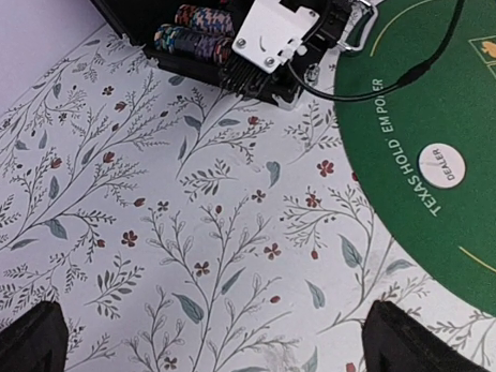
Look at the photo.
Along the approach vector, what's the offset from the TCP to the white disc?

20.0 centimeters.

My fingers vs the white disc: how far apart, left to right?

21.5 centimeters right.

